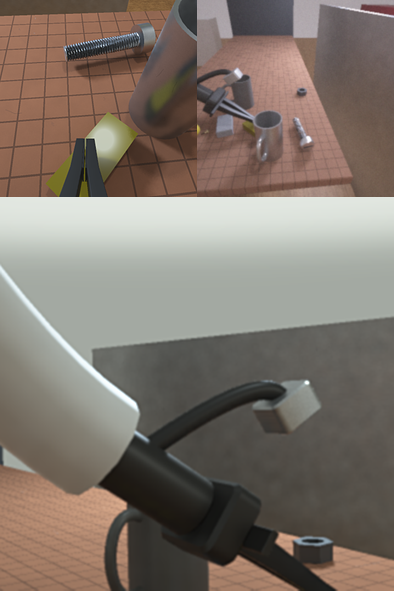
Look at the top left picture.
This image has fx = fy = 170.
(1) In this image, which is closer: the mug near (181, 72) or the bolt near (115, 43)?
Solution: mug
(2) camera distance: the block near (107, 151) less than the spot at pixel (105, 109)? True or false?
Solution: True.
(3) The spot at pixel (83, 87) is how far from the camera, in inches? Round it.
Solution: 8
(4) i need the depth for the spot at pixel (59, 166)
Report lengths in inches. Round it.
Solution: 6
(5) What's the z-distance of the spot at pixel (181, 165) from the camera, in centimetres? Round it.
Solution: 16
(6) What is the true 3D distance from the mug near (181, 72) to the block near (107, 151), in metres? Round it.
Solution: 0.08
